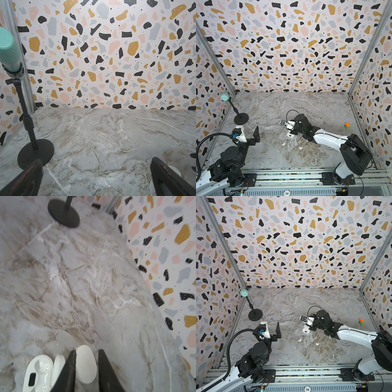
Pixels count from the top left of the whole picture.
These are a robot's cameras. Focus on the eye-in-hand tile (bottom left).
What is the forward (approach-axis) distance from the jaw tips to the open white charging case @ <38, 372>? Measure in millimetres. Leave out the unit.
39

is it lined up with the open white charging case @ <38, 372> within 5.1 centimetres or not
no

